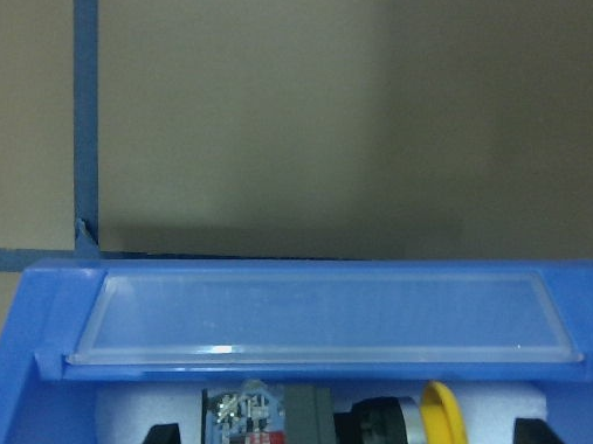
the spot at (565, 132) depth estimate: 222 mm
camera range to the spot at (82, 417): 192 mm
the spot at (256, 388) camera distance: 168 mm
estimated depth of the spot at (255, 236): 226 mm
